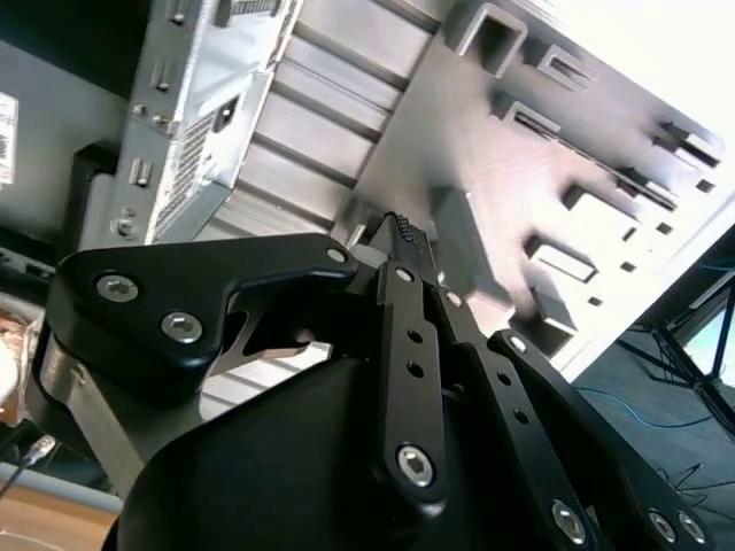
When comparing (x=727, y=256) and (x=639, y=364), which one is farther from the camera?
(x=639, y=364)

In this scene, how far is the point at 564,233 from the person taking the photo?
35.0cm

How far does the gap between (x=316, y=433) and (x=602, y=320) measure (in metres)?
0.395

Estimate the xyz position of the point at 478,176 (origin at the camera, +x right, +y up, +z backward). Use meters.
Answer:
(0.081, 0.069, -0.329)

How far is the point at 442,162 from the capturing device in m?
0.325

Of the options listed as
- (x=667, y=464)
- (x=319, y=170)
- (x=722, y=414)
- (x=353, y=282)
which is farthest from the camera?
(x=667, y=464)

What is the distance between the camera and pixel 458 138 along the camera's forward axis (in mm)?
316

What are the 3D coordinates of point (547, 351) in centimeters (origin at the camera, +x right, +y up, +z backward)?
(14.8, -6.6, -37.2)

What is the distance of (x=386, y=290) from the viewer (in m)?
0.109

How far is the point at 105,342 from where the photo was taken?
72mm

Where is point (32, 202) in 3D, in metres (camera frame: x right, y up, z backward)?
(-0.140, 0.029, -0.189)

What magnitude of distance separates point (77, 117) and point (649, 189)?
0.326 meters

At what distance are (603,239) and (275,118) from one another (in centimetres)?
26.3

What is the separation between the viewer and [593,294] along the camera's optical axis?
38.2cm

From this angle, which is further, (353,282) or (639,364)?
(639,364)

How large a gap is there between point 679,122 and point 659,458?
6.415ft

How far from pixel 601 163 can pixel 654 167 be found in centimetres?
3.9

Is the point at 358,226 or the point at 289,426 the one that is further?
the point at 358,226

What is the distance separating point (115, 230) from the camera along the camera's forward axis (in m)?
0.180

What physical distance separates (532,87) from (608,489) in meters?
0.272

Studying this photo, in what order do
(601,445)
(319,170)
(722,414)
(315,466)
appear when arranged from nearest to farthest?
(315,466)
(601,445)
(319,170)
(722,414)

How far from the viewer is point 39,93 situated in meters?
0.166

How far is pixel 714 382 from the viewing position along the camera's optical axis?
1126mm
